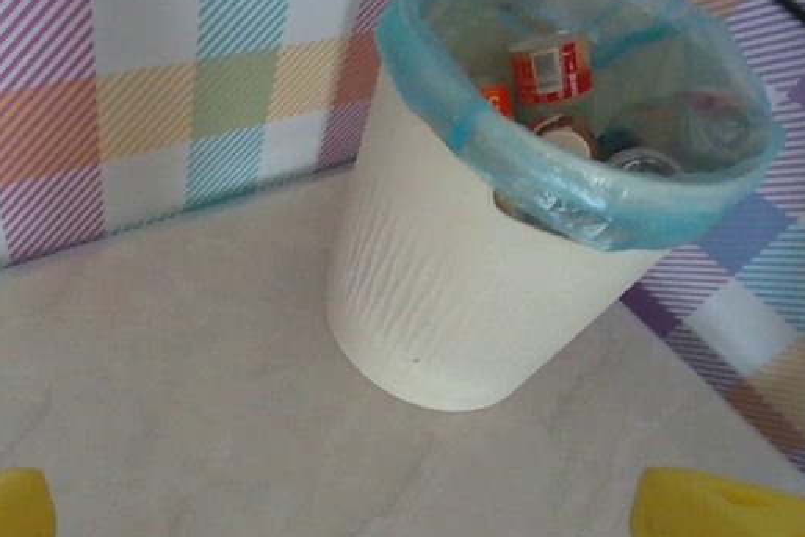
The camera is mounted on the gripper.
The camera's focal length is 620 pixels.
Seen from the wrist camera, the bin at (456, 313) is offset from the fingertips by 9cm to the right.
